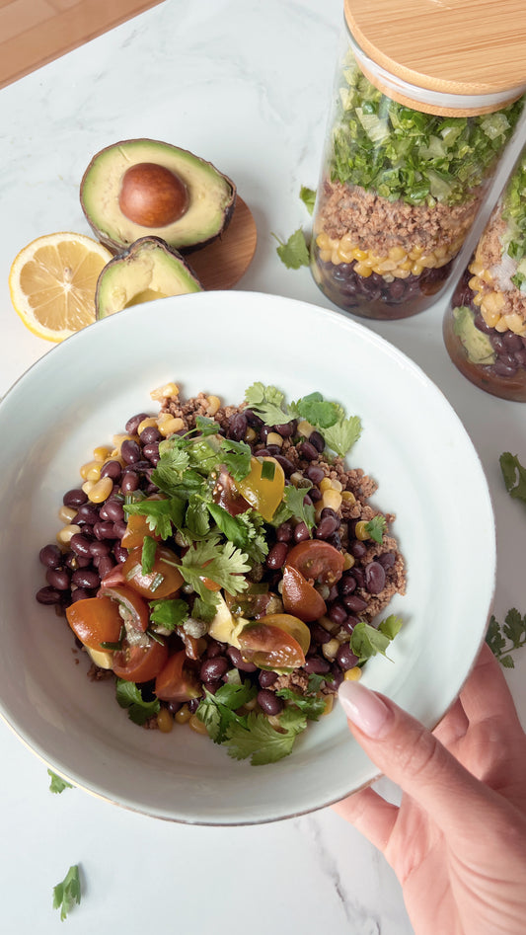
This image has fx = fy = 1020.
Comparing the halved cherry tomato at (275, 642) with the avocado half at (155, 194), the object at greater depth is the avocado half.
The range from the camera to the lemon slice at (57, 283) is 579 mm.
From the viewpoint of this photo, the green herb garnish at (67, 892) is 503 mm away.
